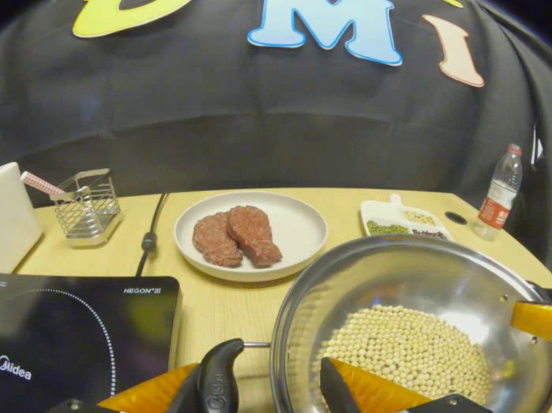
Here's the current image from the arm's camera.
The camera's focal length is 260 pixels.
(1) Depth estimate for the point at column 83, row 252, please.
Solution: around 31.4 centimetres
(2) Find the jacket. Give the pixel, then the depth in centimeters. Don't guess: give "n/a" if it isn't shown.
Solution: n/a
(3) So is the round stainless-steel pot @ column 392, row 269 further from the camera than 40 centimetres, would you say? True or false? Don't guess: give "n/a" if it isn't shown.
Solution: false
